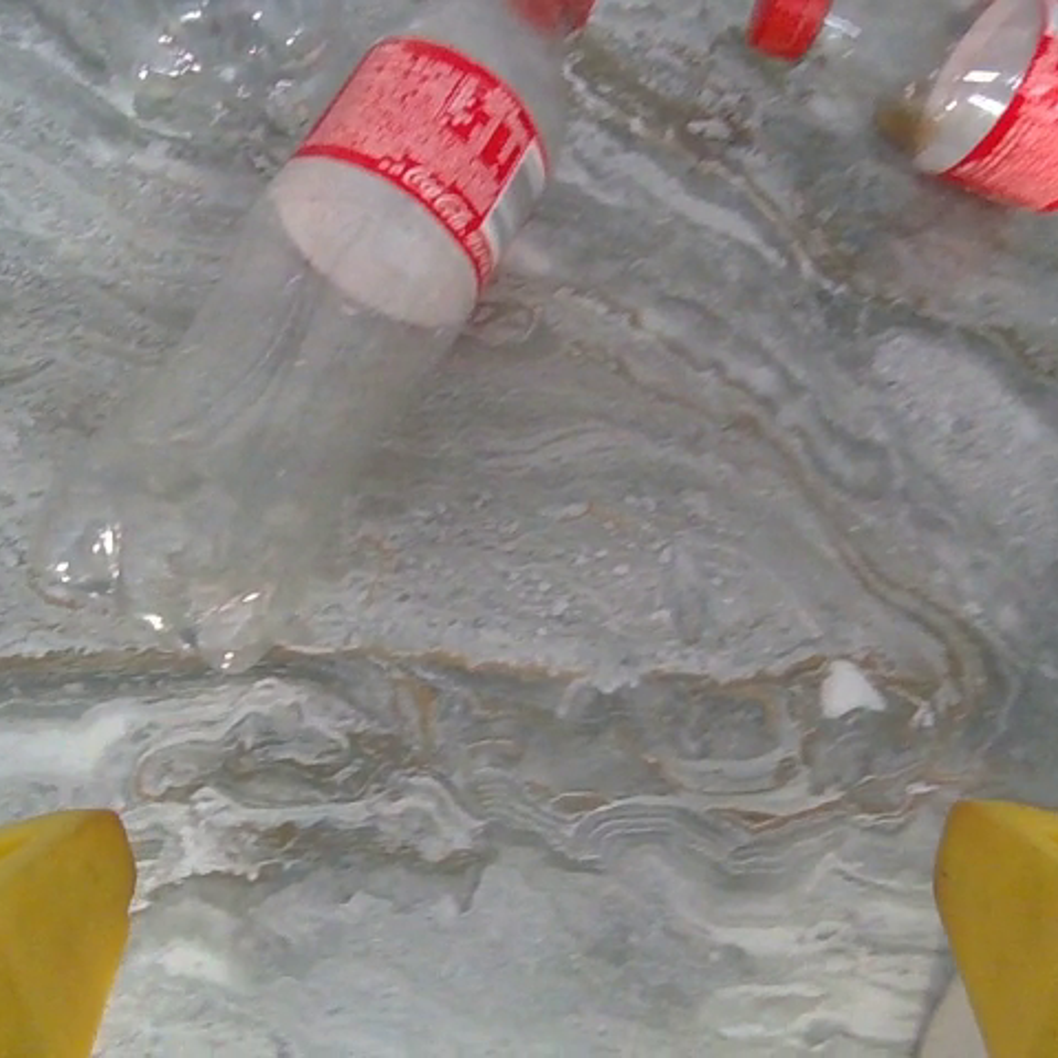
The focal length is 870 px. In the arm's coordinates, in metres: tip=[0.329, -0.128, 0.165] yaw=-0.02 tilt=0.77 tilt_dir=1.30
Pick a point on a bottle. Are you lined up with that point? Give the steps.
Bottle: at (195, 512)
Going straight down, the gripper lands at: (402, 817)
Offset right in the picture ≈ -0.057 m
Offset up in the picture ≈ 0.074 m
Picture right, in the arm's axes = (cos(yaw), sin(yaw)) = (cos(-0.02), sin(-0.02)) = (1.000, -0.020)
Picture up, in the arm's axes = (-sin(yaw), cos(yaw)) = (0.020, 1.000)
Move = offset right · picture right + offset up · picture up = -0.057 · (1.000, -0.020) + 0.074 · (0.020, 1.000) = (-0.056, 0.075) m
Target = tip + move = (0.329, -0.128) + (-0.056, 0.075) = (0.273, -0.053) m
Length of the move = √((-0.056)² + 0.075²) = 0.094 m
Lined up (within 0.02 m)? 0.094 ≥ 0.02, so no
